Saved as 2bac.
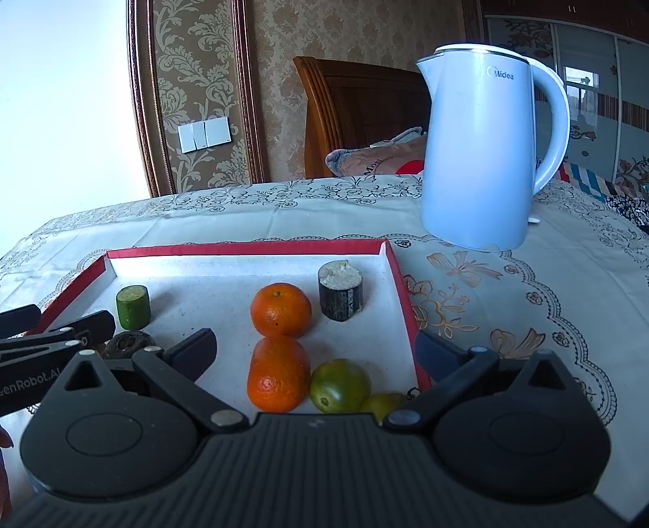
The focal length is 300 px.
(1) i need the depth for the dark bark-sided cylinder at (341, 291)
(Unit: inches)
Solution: 8.5
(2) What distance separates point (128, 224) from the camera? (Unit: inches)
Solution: 18.3
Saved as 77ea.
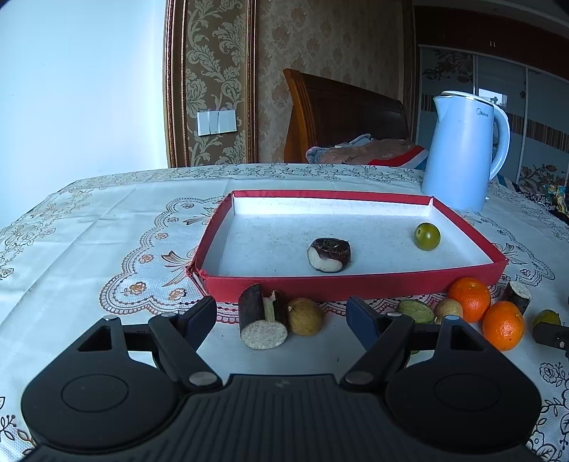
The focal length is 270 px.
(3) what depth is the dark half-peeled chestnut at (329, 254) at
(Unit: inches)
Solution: 9.7
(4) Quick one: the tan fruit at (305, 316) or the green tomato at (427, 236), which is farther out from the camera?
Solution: green tomato
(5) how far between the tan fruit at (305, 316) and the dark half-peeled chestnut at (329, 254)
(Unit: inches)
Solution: 3.2
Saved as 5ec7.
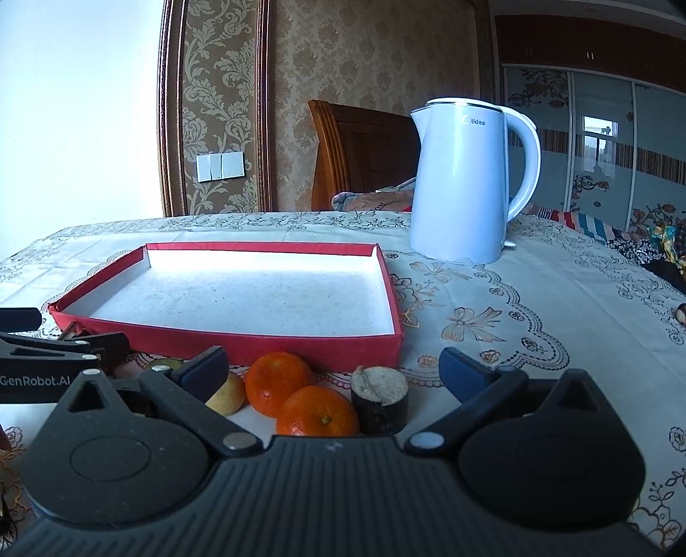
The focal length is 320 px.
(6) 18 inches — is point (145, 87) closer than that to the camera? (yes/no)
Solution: No
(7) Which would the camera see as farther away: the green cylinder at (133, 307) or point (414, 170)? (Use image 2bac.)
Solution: point (414, 170)
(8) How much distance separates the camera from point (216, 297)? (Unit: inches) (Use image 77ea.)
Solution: 8.1
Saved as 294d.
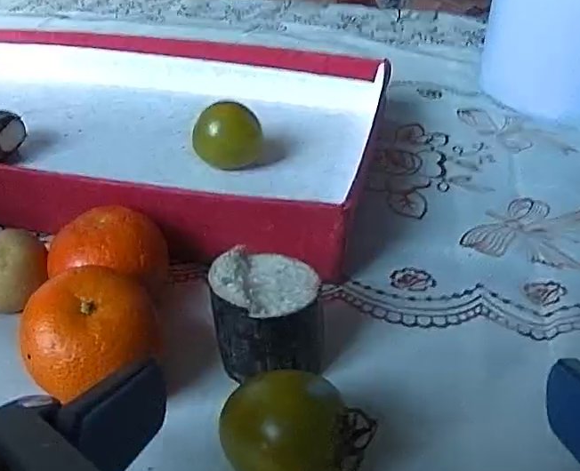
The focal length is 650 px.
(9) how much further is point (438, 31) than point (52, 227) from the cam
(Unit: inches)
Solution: 14.1
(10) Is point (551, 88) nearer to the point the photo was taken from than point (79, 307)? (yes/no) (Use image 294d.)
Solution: No
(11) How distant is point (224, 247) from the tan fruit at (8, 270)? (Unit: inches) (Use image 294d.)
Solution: 3.2
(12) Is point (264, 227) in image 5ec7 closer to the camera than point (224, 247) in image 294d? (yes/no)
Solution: No
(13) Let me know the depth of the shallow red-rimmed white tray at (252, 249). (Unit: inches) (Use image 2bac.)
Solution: 11.2
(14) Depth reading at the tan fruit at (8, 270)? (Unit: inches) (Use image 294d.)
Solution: 8.5
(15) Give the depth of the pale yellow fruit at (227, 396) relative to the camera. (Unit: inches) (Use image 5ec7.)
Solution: 6.8
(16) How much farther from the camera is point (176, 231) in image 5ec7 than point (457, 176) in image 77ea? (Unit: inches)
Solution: 5.7
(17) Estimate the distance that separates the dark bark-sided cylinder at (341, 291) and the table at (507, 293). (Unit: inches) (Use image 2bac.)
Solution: 6.3
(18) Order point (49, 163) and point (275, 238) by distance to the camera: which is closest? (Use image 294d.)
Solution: point (275, 238)
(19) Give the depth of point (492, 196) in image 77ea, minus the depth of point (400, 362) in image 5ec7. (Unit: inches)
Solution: 12.2
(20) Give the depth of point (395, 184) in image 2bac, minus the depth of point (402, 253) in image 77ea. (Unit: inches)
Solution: 9.4
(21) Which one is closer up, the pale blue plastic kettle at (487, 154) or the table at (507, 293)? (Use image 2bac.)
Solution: table
